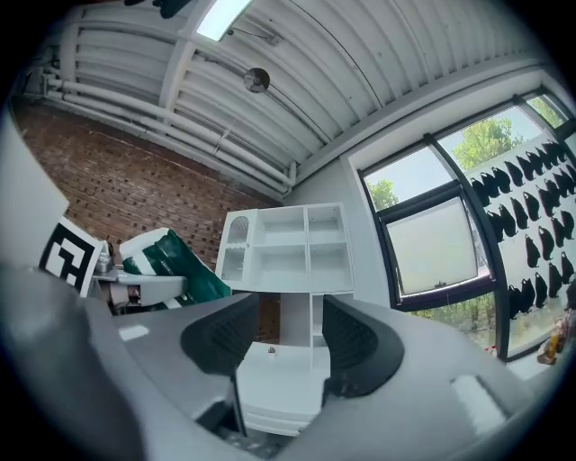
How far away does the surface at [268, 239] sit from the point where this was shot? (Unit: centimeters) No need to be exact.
128 cm

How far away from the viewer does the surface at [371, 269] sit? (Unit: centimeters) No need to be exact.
89 cm

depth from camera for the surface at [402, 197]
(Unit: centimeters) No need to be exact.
114 cm

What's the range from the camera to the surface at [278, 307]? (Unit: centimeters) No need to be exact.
147 cm

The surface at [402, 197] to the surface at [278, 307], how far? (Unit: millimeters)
1828 mm

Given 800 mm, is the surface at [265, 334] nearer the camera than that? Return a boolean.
False

